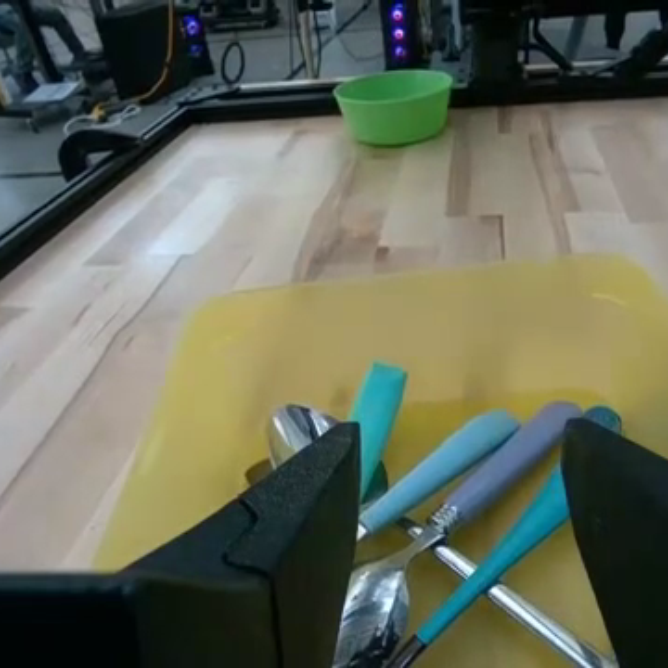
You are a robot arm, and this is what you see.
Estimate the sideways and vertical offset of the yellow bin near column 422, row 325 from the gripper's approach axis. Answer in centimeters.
Left: 0.5 centimeters, down: 2.7 centimeters.
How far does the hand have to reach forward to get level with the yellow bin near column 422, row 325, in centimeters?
14.8 centimeters.
